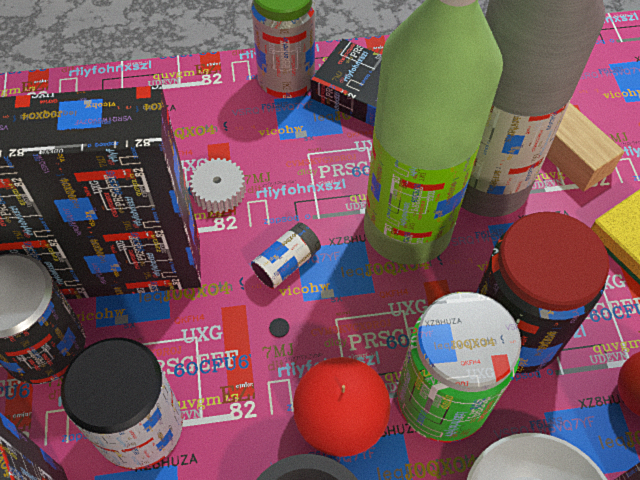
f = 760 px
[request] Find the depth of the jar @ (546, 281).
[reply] 56.5cm or so.
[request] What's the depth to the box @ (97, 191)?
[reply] Its depth is about 56.6cm.
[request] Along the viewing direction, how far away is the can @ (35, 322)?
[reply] It's roughly 58.2cm from the lens.
